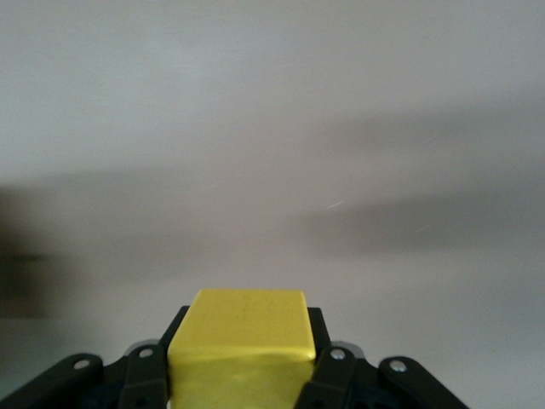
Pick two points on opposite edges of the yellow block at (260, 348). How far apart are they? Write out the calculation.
True size ≈ 4.9 cm
Edge pixels: (169, 348), (314, 348)
Size in pixels = 314 - 169 = 145 px
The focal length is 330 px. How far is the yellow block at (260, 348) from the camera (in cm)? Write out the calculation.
Depth = focal length × true size / size in pixels = 330 × 4.9 / 145 = 11.2 cm
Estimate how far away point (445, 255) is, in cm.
34.7
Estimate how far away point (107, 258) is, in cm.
39.7
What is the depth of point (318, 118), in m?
0.314
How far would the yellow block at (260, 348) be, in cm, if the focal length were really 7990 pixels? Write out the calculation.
Depth = focal length × true size / size in pixels = 7990 × 4.9 / 145 = 270.0 cm
